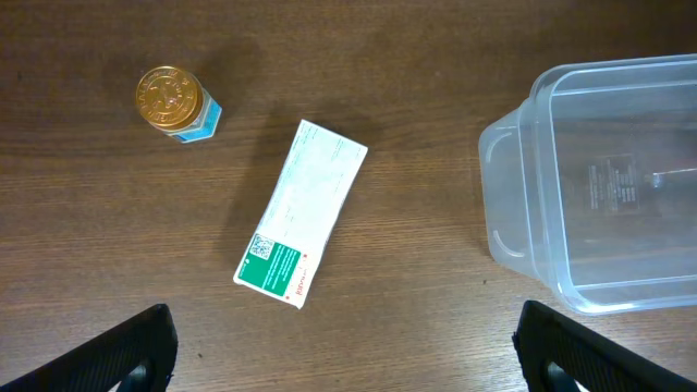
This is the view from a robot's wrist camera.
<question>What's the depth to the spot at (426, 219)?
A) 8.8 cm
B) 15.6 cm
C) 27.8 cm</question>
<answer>C</answer>
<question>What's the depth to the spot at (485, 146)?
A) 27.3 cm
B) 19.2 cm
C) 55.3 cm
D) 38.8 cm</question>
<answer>A</answer>
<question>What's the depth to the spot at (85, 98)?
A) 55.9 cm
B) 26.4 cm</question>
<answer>B</answer>
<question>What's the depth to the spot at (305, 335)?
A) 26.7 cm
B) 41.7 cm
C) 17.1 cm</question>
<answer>A</answer>
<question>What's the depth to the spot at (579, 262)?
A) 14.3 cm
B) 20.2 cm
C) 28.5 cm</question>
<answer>C</answer>
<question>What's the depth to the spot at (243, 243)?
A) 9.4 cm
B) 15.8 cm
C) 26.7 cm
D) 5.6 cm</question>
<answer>C</answer>
